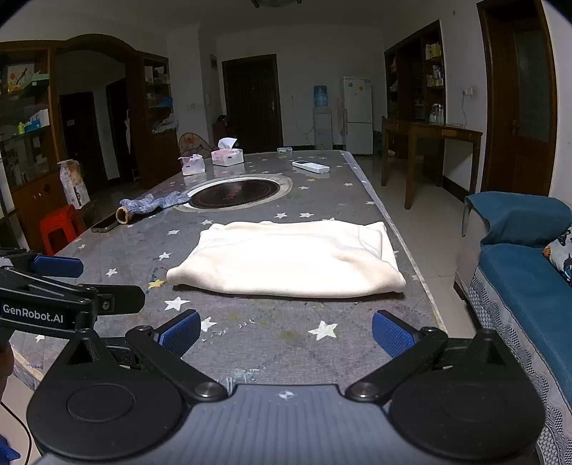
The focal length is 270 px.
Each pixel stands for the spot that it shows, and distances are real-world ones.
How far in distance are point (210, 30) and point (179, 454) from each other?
213.92 inches

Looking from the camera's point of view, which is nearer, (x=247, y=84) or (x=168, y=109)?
(x=168, y=109)

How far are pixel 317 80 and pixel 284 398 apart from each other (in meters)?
5.166

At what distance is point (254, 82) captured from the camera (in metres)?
4.268

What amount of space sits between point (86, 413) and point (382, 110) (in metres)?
5.276

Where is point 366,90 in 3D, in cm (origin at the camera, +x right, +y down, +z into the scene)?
(139.9, -270.6, 385.9)

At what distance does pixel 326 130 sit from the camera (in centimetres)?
456.0

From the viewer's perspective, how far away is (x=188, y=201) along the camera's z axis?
643mm

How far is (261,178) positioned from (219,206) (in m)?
0.234

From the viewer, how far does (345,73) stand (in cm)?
401.6

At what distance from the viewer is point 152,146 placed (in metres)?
3.451

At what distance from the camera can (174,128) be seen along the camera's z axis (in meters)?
3.857

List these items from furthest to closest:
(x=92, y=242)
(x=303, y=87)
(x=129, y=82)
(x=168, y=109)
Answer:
(x=303, y=87)
(x=168, y=109)
(x=129, y=82)
(x=92, y=242)

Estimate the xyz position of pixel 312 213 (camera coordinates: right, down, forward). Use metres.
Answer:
(0.050, -0.063, 0.495)

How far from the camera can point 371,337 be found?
22.7 centimetres

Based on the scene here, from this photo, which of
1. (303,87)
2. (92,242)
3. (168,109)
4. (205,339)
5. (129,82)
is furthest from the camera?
(303,87)

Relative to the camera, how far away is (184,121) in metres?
3.867

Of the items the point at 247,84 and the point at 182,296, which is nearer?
the point at 182,296

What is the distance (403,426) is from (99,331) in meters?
0.318

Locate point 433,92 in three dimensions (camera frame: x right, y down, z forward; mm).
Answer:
(1879, -1969, 2565)

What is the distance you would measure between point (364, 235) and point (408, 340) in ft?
0.880

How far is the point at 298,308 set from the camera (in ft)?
0.889

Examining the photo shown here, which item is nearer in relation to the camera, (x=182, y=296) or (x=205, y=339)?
(x=205, y=339)
